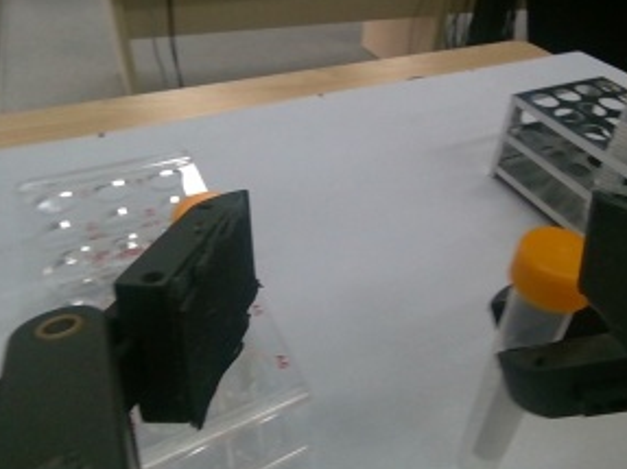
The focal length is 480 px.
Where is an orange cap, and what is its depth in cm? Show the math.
Location: (547, 258)
Opposite edges: (544, 227), (549, 310)
Size in the image = sqrt((549 - 544)^2 + (310 - 227)^2) = 83 px
Physical size ≈ 2.1 cm
Depth = focal length * physical size / size in the image = 480 * 2.1 / 83 = 12.1 cm
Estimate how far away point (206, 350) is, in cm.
7.8
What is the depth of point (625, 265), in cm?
8.2
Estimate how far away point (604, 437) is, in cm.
22.7
